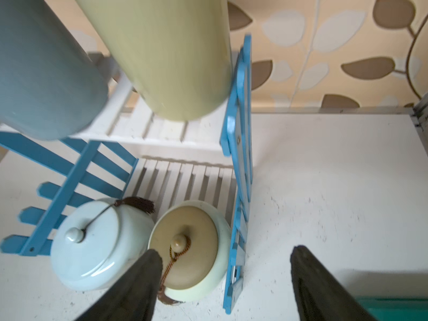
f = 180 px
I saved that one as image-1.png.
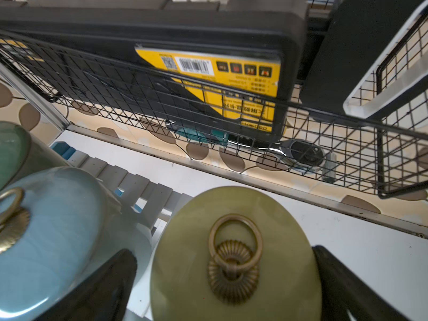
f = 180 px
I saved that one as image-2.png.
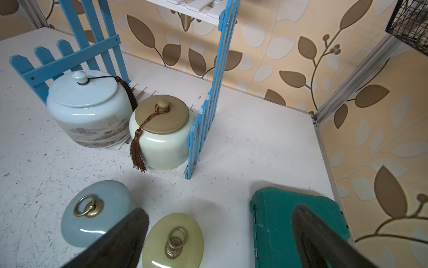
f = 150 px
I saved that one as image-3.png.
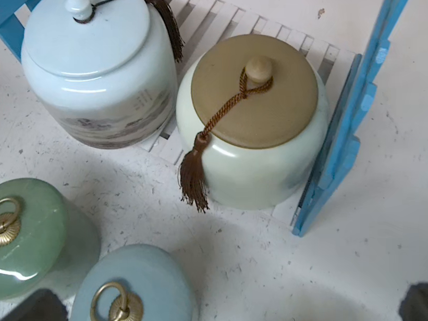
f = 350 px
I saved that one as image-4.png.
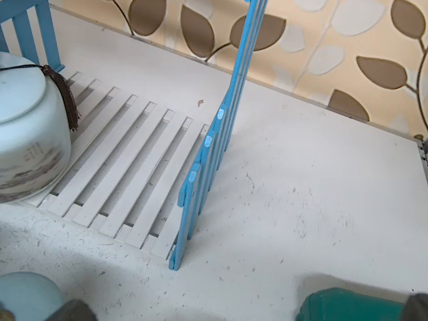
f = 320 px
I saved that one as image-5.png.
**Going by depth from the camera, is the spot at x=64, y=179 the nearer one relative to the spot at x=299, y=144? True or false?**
True.

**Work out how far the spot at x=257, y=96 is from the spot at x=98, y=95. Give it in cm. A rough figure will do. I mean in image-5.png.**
roughly 28 centimetres

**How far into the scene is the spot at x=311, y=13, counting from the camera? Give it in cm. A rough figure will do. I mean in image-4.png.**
45 centimetres.

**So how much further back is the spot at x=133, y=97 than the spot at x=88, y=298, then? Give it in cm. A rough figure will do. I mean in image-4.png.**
Something like 4 centimetres.

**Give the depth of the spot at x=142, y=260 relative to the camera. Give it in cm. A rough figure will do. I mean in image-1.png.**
It's about 9 centimetres away.

